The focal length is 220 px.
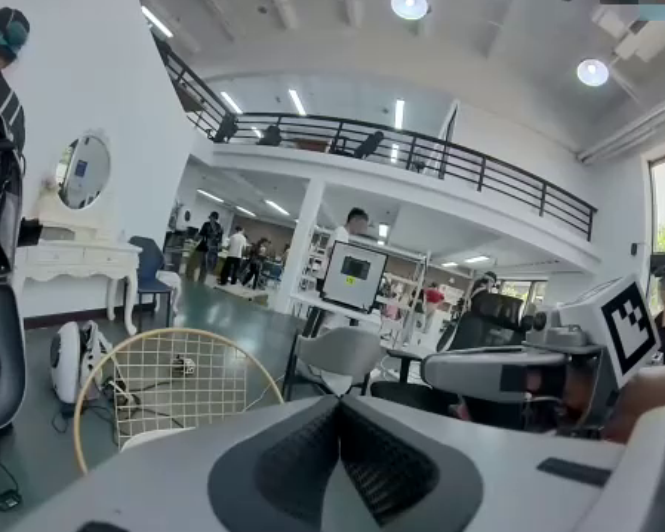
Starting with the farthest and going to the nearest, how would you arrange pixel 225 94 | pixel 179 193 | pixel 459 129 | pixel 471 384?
1. pixel 225 94
2. pixel 179 193
3. pixel 459 129
4. pixel 471 384

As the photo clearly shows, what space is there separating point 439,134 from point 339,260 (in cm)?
567.5

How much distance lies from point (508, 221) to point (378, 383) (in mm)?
3299

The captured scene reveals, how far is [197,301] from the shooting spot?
2.92 m

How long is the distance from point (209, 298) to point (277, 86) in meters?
5.75

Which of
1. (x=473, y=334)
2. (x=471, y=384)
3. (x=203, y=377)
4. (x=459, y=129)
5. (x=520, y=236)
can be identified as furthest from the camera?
(x=459, y=129)

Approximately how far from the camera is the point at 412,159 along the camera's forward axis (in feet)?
11.45

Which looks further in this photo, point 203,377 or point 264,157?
point 264,157

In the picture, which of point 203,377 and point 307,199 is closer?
point 203,377

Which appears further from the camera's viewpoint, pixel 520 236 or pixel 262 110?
pixel 262 110

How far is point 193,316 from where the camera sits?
7.834 feet

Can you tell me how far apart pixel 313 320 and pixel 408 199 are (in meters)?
2.49

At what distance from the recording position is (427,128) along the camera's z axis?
16.975ft

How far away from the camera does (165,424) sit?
2.757 ft

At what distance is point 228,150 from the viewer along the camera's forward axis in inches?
150.18

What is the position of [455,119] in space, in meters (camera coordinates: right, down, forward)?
(2.205, -2.706, 3.401)

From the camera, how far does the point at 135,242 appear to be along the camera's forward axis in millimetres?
1697

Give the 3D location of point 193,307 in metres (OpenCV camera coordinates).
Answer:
(-1.849, 0.528, 2.655)

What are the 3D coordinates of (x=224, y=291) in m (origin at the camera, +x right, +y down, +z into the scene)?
(-2.027, 0.453, 3.931)

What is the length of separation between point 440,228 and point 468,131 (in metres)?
1.88

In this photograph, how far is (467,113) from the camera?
333.8 centimetres

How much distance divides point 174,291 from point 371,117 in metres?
6.29

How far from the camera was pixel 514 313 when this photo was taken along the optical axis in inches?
36.97
